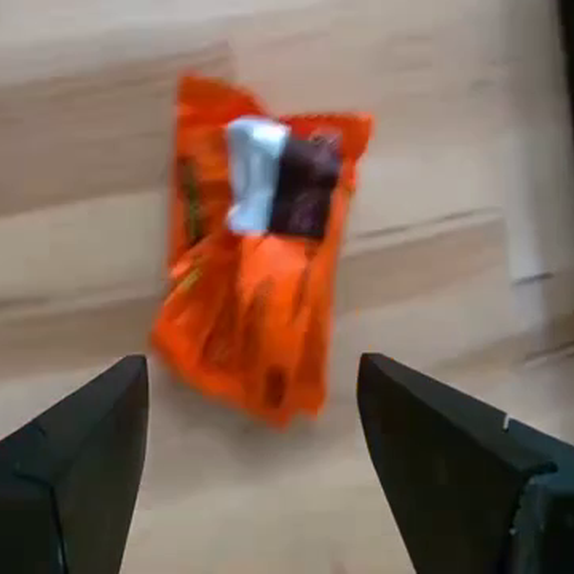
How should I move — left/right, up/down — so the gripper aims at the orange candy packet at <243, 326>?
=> 0.3 cm left and 0.1 cm up
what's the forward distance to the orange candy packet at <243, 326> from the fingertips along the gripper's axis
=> 2.2 cm
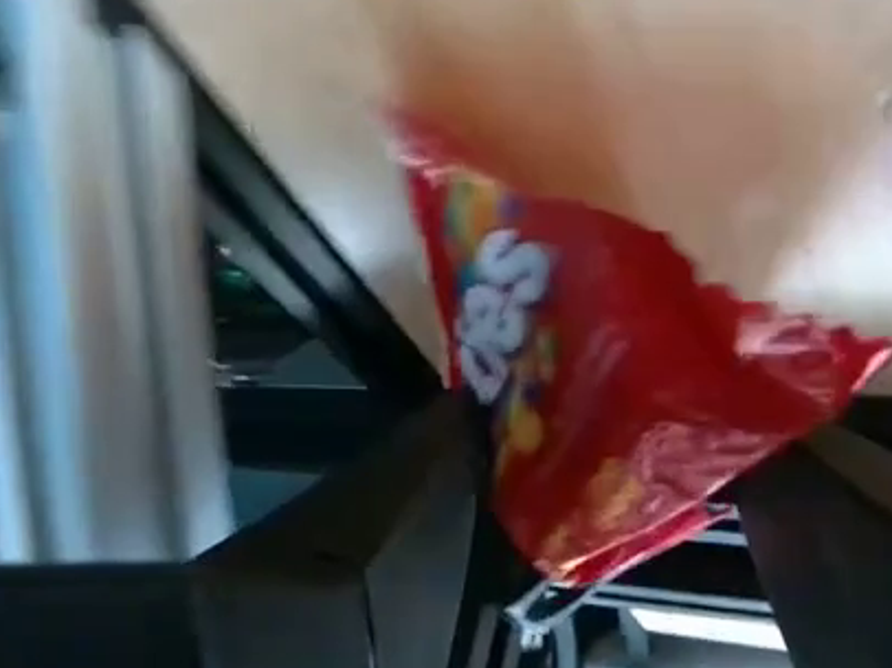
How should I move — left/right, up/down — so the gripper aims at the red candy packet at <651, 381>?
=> 0.3 cm right and 1.4 cm up
